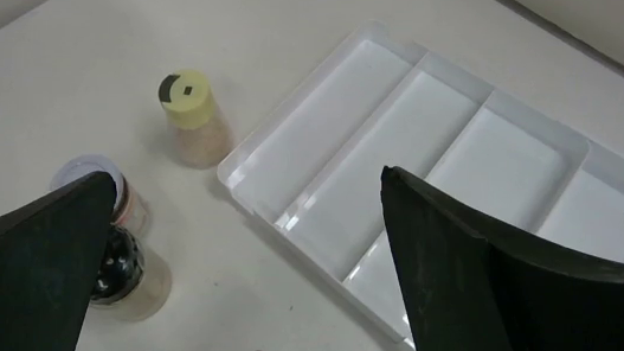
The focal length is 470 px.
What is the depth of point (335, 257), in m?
0.439
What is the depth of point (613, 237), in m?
0.431
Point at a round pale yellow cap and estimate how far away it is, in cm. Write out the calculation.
Pixel: (185, 94)
Opposite edges: (174, 72), (200, 125)
Apparent size = √((200 − 174)² + (125 − 72)²) = 59 px
Real size ≈ 5.5 cm
Depth = focal length × real size / apparent size = 470 × 5.5 / 59 = 43.8 cm
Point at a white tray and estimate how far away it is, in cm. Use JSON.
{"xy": [383, 102], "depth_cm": 52.0}
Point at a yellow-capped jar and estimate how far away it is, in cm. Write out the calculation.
Pixel: (195, 120)
Opposite edges: (172, 128), (218, 107)
Apparent size = √((218 − 172)² + (128 − 107)²) = 51 px
Real size ≈ 4.8 cm
Depth = focal length × real size / apparent size = 470 × 4.8 / 51 = 44.2 cm
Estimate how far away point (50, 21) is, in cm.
62.6
